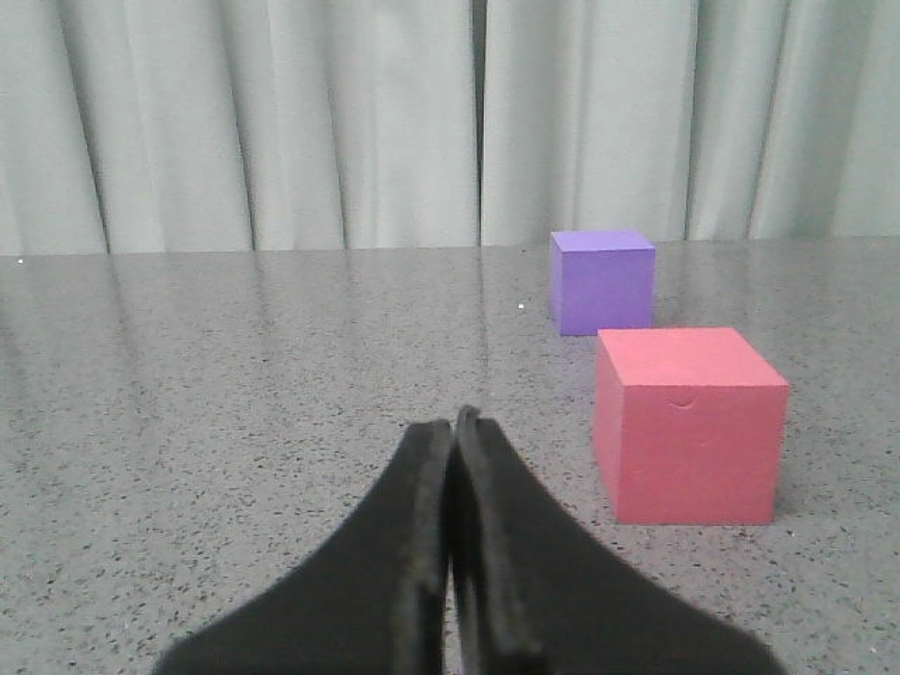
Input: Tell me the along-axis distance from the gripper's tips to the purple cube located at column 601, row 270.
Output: 13.2 in
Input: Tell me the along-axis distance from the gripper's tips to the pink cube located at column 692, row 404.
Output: 5.1 in
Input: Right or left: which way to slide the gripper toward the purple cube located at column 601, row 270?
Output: right
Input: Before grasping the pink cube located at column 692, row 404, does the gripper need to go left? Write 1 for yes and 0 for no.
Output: 0
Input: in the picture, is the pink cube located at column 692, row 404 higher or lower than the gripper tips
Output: higher
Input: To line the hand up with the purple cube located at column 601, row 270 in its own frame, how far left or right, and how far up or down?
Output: right by 4.1 in and down by 2.5 in
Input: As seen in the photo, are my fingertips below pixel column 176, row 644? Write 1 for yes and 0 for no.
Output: 0
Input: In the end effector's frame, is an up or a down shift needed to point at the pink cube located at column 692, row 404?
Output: down
